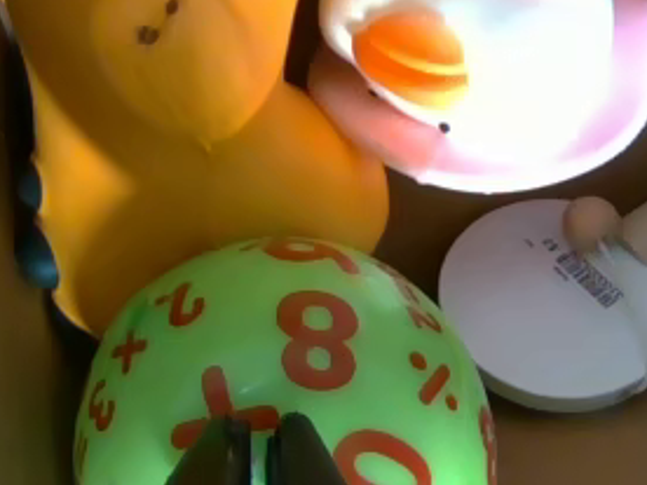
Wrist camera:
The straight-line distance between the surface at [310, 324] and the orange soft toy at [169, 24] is 4.6cm.
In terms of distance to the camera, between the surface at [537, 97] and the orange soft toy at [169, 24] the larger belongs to the surface at [537, 97].
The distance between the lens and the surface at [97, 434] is 10.6cm.
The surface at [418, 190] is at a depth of 18.8cm.
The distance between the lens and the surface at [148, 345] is 10.5cm.
